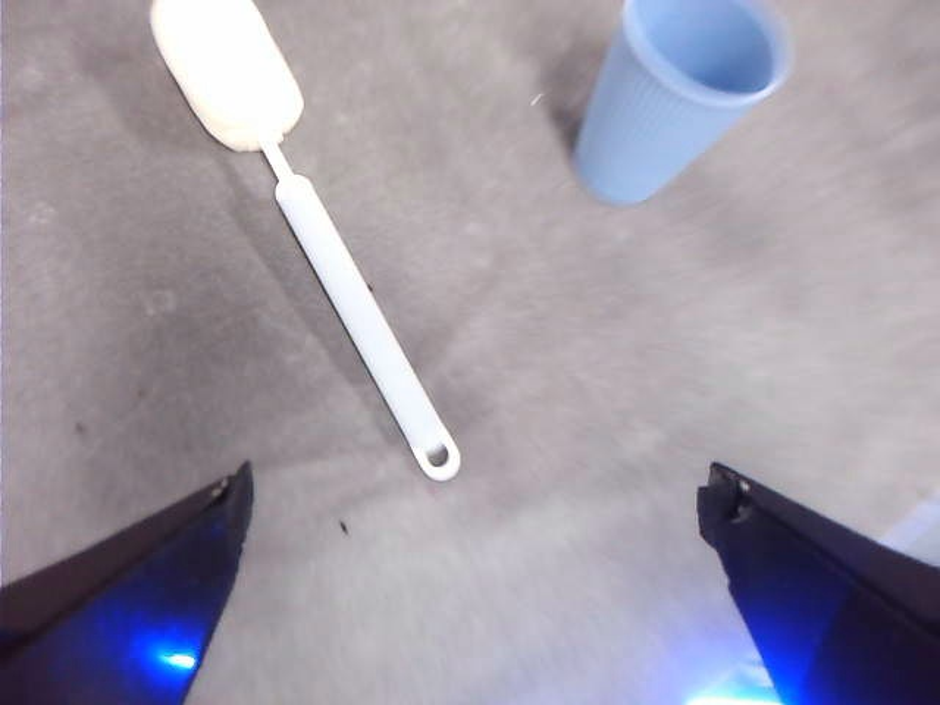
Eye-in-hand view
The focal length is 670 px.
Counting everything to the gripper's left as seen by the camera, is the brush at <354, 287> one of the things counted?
yes
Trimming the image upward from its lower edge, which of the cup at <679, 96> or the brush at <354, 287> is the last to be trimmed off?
the cup
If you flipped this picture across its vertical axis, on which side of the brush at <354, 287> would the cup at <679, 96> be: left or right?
left
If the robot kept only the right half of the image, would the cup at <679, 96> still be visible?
yes
